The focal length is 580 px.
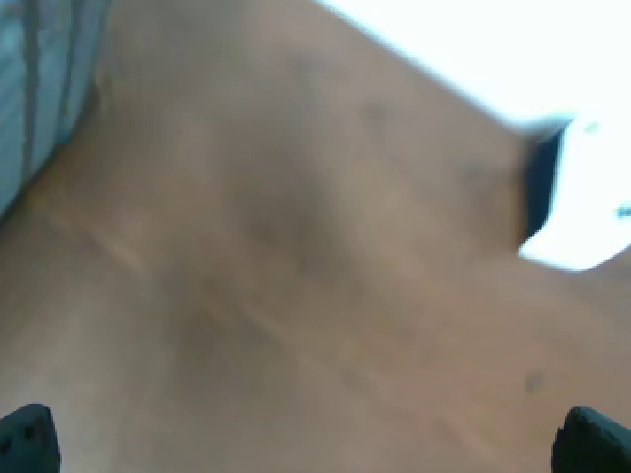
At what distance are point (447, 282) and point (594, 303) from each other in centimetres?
17.1

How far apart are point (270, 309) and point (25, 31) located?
0.902ft

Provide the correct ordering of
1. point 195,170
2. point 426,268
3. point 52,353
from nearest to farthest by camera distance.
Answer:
point 52,353 < point 195,170 < point 426,268

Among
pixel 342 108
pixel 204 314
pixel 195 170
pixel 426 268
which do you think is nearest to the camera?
pixel 204 314

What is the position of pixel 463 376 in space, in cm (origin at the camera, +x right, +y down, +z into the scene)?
(12.3, 11.7, 48.5)

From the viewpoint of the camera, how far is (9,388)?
1.171 ft

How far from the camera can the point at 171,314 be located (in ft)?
1.354

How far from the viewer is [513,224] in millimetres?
573

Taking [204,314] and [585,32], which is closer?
[204,314]

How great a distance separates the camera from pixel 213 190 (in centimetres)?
46.3

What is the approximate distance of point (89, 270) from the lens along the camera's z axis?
40.2cm

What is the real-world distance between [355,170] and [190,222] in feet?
0.531

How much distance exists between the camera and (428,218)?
1.752ft

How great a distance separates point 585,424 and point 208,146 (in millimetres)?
423

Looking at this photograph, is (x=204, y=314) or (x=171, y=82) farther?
(x=171, y=82)

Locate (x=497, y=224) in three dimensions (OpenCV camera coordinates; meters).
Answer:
(0.176, -0.012, 0.565)

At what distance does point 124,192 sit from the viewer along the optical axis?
1.424 ft

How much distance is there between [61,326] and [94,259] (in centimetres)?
5.3

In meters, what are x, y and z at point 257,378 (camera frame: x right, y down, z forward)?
(-0.042, 0.104, 0.420)

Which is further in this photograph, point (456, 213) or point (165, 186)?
point (456, 213)

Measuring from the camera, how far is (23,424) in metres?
0.085

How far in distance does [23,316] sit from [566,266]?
481 millimetres

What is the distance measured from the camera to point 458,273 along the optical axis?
1.717 feet
